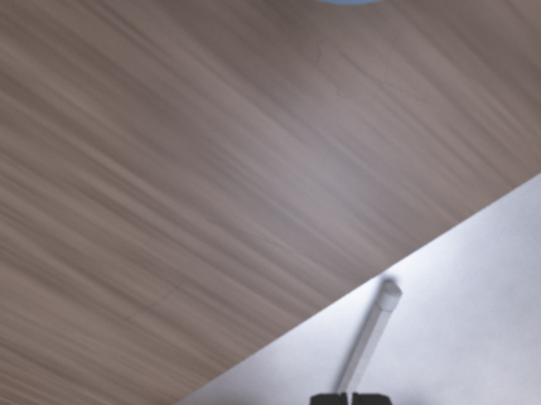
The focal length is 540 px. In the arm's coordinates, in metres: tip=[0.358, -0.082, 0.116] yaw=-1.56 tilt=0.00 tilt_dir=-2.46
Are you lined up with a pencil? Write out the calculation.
Pencil: pixel (370, 337)
Spot straight below the gripper: (318, 207)
Offset right in the picture ≈ 0.021 m
Offset up in the picture ≈ -0.054 m
Picture right, in the arm's axes = (cos(yaw), sin(yaw)) = (cos(-1.56), sin(-1.56)) = (0.011, -1.000)
Picture up, in the arm's axes = (-sin(yaw), cos(yaw)) = (1.000, 0.011)
Move = offset right × picture right + offset up × picture up = 0.021 × (0.011, -1.000) + (-0.054) × (1.000, 0.011) = (-0.054, -0.022) m
Goal = tip + move = (0.358, -0.082) + (-0.054, -0.022) = (0.304, -0.104) m
Length of the move = √((-0.054)² + (-0.022)²) = 0.058 m
Lined up (within 0.02 m)? 0.058 ≥ 0.02, so no
